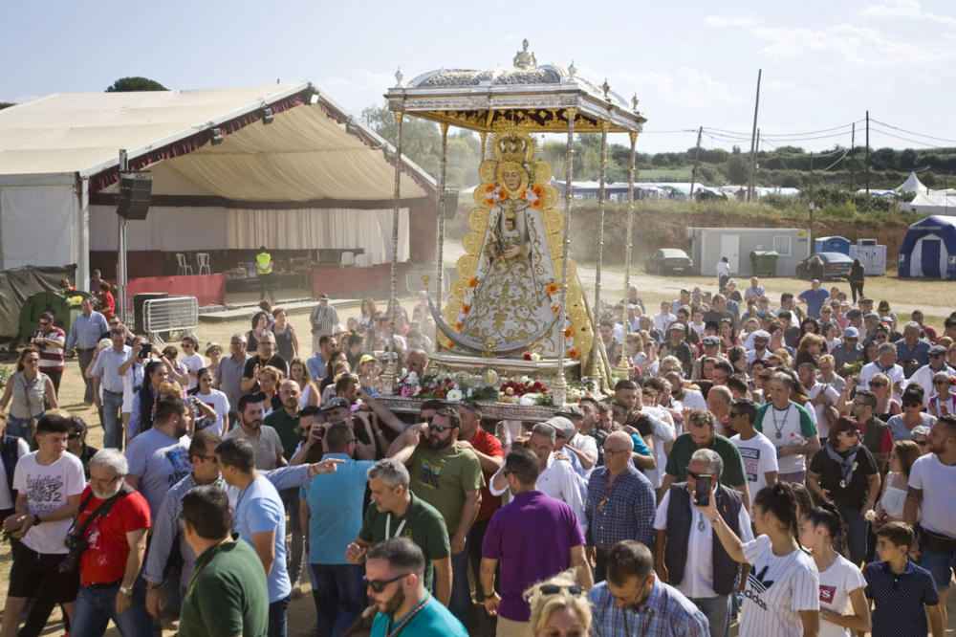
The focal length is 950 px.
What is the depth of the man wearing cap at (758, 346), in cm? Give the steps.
Endpoints: (758, 329), (758, 359)
Actual size ≈ 34.5 cm
Size in pixels = 359 − 329 = 30 px
Distance from the camera = focal length × actual size ÷ size in pixels = 950 × 34.5 ÷ 30 = 1092.5 cm
